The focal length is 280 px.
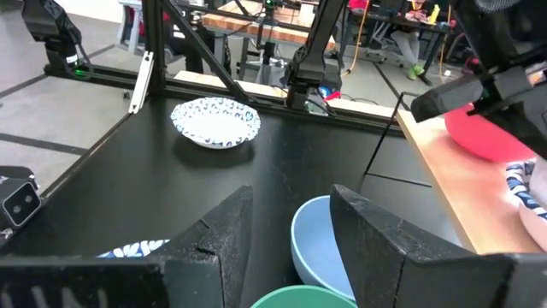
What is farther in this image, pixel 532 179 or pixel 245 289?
pixel 245 289

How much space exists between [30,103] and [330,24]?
2.406 m

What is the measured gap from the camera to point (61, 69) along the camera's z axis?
693mm

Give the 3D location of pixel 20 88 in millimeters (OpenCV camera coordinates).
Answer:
(-2004, -517, 2198)

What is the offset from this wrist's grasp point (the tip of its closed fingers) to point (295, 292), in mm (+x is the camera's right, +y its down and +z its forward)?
(13, 115, 158)

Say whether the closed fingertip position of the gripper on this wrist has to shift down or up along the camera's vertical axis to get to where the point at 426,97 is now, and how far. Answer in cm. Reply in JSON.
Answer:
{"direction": "up", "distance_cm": 6.3}

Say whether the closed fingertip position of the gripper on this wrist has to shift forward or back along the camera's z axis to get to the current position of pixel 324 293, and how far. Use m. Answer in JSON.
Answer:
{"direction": "forward", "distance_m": 0.163}

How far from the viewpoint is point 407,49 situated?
147.05 inches

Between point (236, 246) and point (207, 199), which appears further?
point (207, 199)

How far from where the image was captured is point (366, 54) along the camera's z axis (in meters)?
4.084

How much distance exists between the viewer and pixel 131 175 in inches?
18.08

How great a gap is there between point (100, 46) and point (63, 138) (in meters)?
1.750

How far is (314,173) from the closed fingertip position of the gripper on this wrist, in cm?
43.4

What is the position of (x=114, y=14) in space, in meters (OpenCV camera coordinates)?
(-2.180, -1.933, 3.825)

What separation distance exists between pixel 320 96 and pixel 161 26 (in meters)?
0.423

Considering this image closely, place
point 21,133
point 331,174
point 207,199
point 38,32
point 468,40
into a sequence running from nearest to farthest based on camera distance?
point 468,40 → point 207,199 → point 331,174 → point 38,32 → point 21,133

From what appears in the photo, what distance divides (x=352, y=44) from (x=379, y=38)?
1.210 feet

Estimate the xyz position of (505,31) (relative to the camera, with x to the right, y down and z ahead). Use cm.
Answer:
(17.8, -9.3, 20.9)

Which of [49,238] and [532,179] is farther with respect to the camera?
[49,238]

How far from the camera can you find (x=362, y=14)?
3.437 metres

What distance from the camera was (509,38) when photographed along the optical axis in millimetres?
208

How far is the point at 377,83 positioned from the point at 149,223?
11.677 ft

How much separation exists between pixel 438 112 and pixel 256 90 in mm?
622

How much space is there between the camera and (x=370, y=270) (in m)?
0.076

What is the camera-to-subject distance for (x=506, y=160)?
36.1 centimetres

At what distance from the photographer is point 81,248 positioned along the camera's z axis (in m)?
0.343

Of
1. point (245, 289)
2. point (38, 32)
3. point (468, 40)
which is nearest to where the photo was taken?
point (468, 40)
